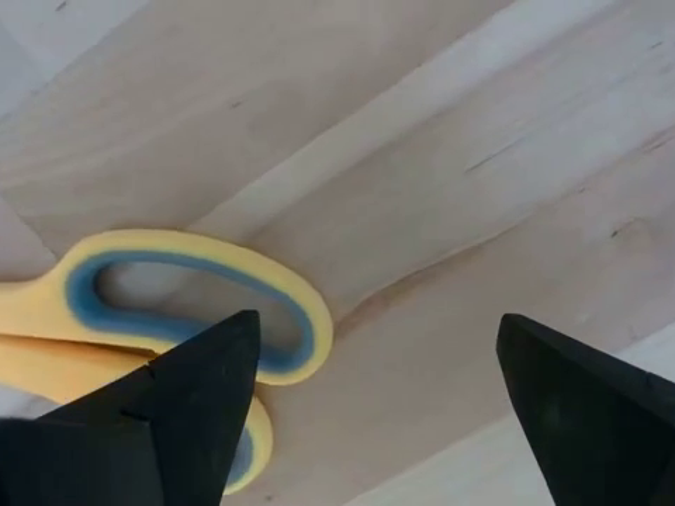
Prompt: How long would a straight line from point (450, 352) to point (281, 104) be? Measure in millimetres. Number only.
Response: 79

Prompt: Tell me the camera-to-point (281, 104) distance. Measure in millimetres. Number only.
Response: 110

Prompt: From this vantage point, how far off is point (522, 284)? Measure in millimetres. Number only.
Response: 120

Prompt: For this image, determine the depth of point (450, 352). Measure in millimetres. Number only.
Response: 125

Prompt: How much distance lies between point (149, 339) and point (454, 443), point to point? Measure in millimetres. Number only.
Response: 91

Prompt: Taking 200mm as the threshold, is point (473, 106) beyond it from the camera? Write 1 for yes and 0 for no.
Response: 0

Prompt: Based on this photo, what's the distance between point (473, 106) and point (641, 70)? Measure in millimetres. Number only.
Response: 40

